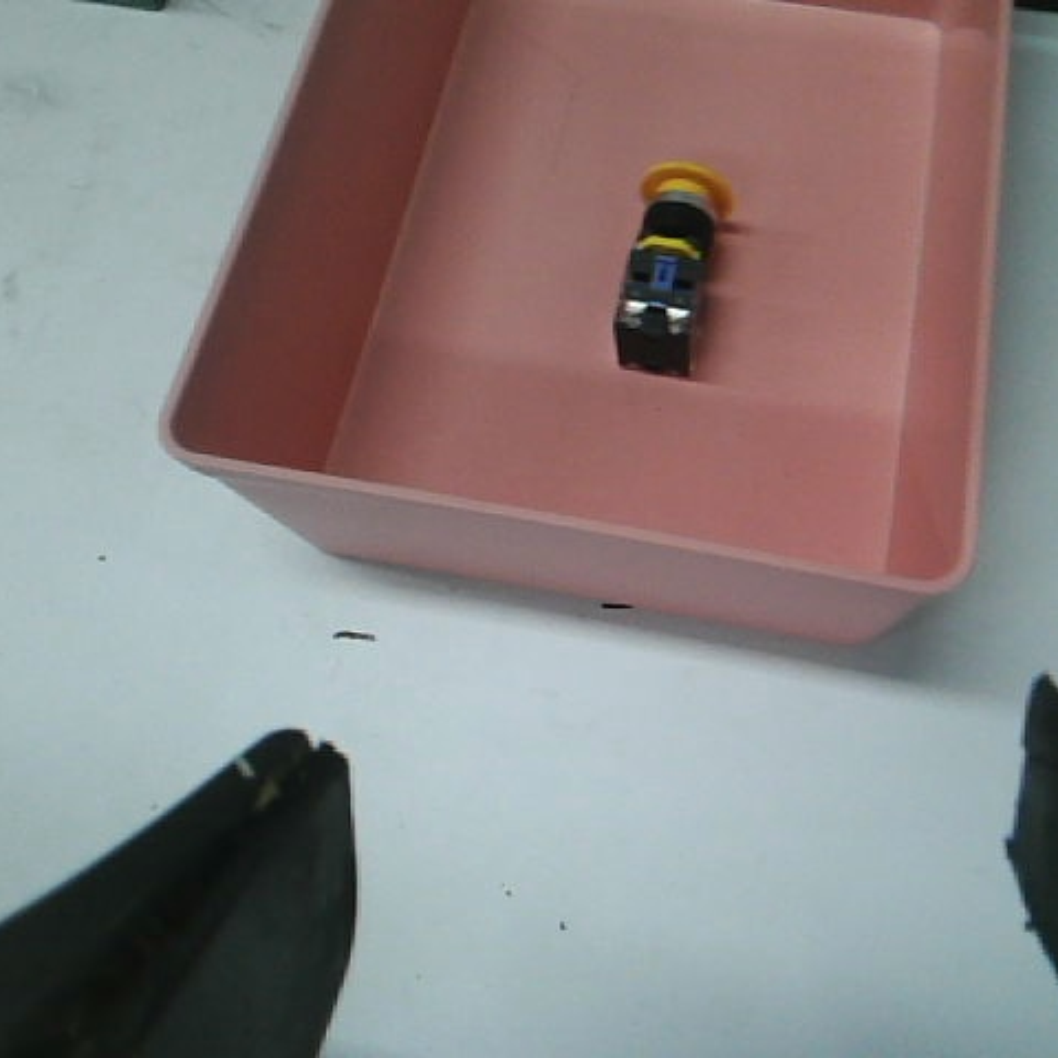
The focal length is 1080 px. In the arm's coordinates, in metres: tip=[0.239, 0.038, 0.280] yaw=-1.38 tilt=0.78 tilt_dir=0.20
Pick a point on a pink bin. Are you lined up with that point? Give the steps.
Pink bin: pixel (404, 380)
Going straight down, the gripper lands at: (693, 932)
Gap right in the image ≈ -0.111 m
Gap up in the image ≈ 0.207 m
Image right, in the arm's axes = (cos(yaw), sin(yaw)) = (cos(-1.38), sin(-1.38)) = (0.190, -0.982)
Image up, in the arm's axes = (-sin(yaw), cos(yaw)) = (0.982, 0.190)
Move = gap right × image right + gap up × image up = -0.111 × (0.190, -0.982) + 0.207 × (0.982, 0.190) = (0.182, 0.148) m
New position = tip + move = (0.239, 0.038) + (0.182, 0.148) = (0.421, 0.186) m
Distance to move = √(0.182² + 0.148²) = 0.235 m
Lined up (within 0.02 m)? 0.235 ≥ 0.02, so no
